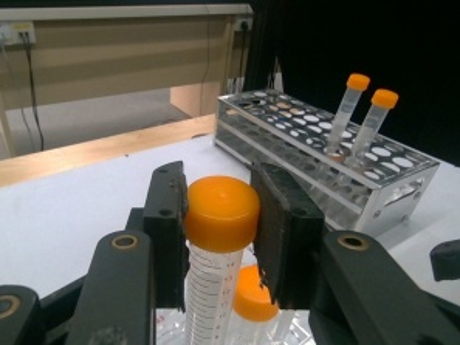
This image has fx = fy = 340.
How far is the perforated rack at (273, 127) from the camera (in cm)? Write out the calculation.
Real span ≈ 25.2 cm
Edges: (217, 120), (415, 206)
Apparent span = sqrt((415 - 217)^2 + (206 - 120)^2) = 216 px
Depth = focal length * real span / apparent span = 340 * 25.2 / 216 = 39.7 cm
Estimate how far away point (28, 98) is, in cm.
144.7
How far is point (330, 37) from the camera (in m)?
1.251
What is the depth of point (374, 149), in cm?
35.0
